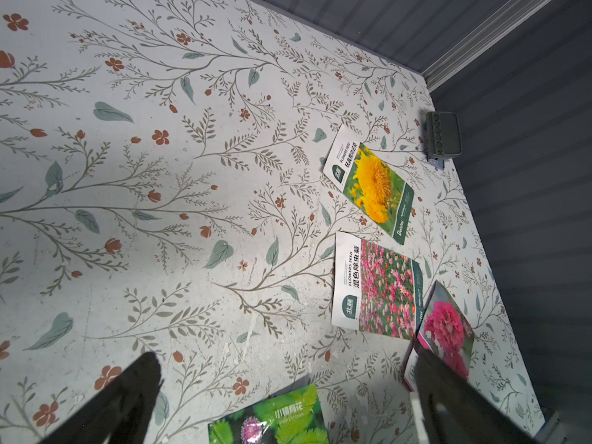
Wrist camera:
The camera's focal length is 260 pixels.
[INFO] depth to the spot at pixel x=302, y=73: 39.8 centimeters.
[INFO] depth of the spot at pixel x=502, y=419: 6.6 centimeters.
[INFO] the spot at pixel x=290, y=336 or the spot at pixel x=60, y=162 farther away: The spot at pixel x=290, y=336.
[INFO] camera proximity the spot at pixel x=322, y=287 vs the spot at pixel x=488, y=132: The spot at pixel x=322, y=287.
[INFO] viewer distance to the spot at pixel x=129, y=199: 22.1 centimeters.
